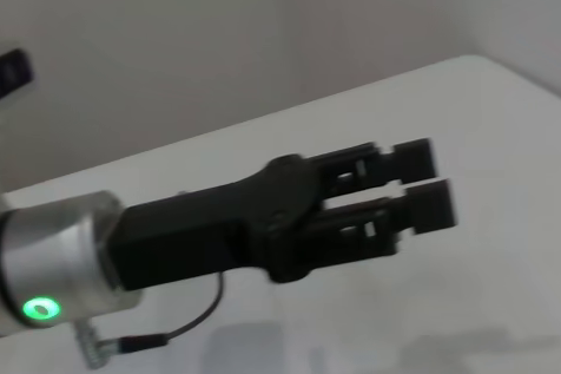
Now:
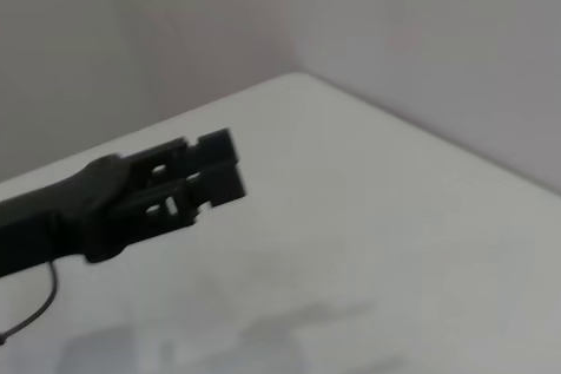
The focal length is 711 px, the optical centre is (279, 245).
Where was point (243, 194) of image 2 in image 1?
[453, 223]
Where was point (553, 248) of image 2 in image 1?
out of view
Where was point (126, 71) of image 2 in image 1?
[275, 34]
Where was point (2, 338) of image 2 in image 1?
[166, 339]
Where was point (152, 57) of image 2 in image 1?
[302, 20]
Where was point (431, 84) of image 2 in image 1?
out of view
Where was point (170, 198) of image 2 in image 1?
[370, 222]
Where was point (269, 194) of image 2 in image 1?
hidden
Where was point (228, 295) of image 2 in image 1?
[389, 306]
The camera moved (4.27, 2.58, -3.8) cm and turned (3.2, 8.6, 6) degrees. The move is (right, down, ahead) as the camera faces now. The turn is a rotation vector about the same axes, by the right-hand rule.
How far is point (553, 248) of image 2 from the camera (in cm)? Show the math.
In image 1: out of view, so can't triangulate
Depth ≈ 47.2 cm
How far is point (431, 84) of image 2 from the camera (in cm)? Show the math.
In image 1: out of view, so can't triangulate
Depth ≈ 60.1 cm
